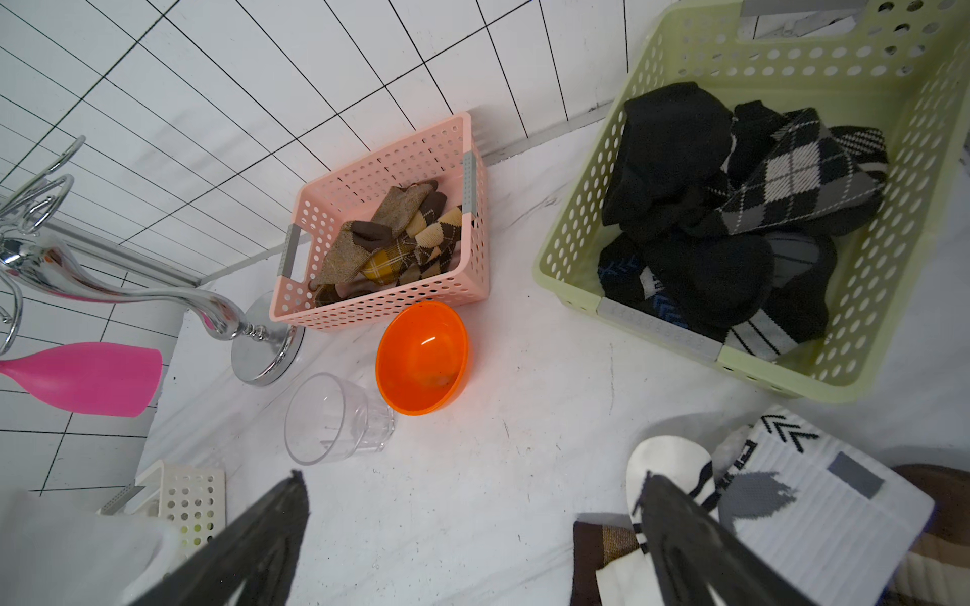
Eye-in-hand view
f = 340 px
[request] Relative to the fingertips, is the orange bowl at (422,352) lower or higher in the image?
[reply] Higher
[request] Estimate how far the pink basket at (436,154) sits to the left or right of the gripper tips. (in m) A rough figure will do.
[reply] Left: 0.05 meters
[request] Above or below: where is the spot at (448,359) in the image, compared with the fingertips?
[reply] Above
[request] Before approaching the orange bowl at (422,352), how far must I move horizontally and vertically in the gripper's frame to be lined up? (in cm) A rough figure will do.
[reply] Left: 6 centimeters and down: 14 centimeters
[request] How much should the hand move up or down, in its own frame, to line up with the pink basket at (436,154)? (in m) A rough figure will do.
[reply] Up: 0.05 meters
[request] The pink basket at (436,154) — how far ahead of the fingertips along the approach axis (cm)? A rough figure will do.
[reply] 43 centimeters
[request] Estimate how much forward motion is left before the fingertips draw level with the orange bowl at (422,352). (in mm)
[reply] 265 millimeters
